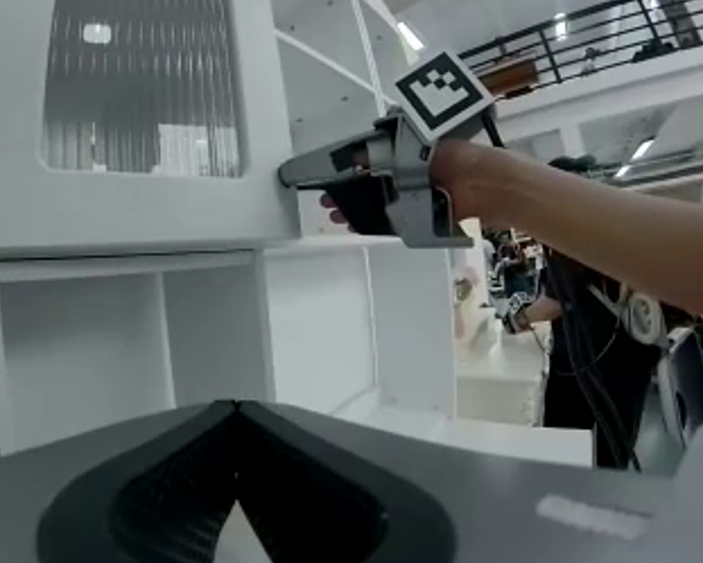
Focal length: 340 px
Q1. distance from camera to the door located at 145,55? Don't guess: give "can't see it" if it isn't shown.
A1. 9.2 in.

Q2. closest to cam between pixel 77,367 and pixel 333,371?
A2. Pixel 77,367.

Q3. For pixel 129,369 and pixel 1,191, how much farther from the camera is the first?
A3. 11.8 in.

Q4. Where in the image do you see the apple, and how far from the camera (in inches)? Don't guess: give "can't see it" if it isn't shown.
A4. can't see it

